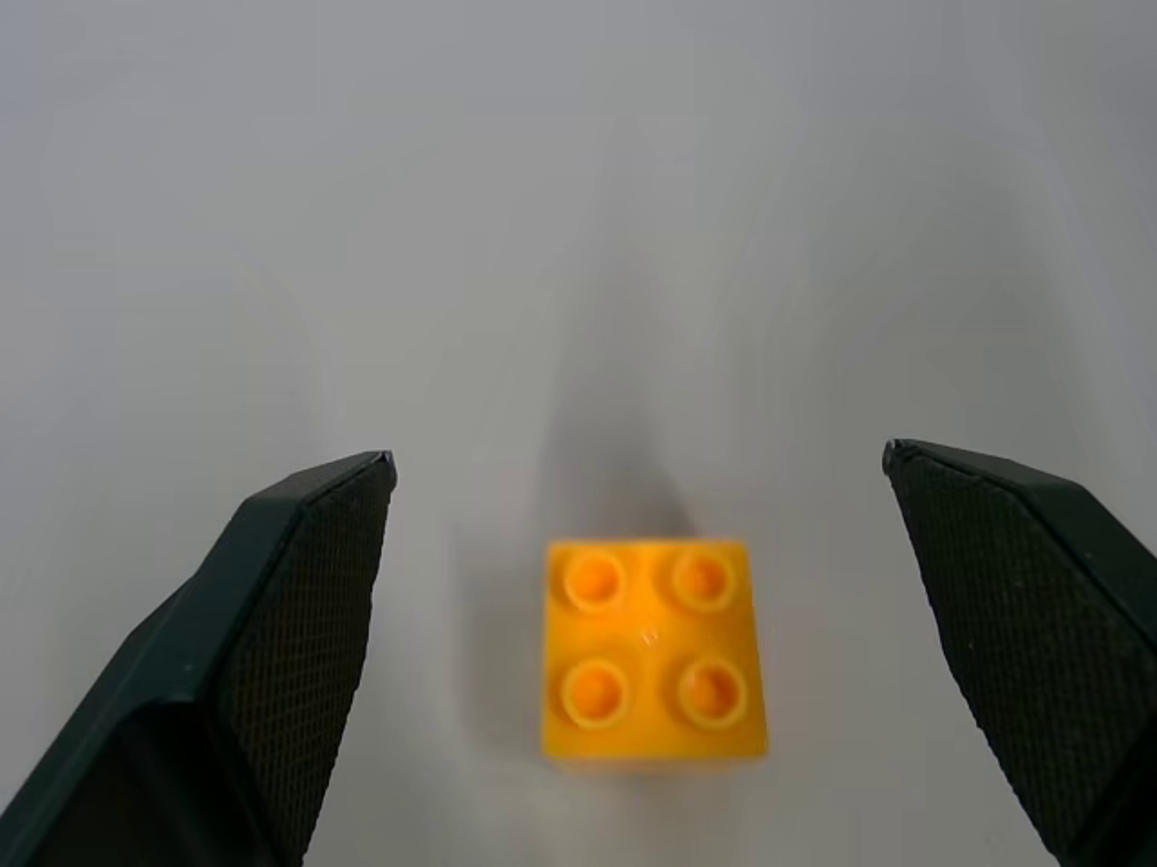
Input: Along the viewing direction, how far away is the yellow-orange cube?
Output: Along the camera's viewing axis, the yellow-orange cube is 0.115 m out.
Input: Determine whether the yellow-orange cube is narrower than 0.06 m. Reply YES or NO.
Output: YES.
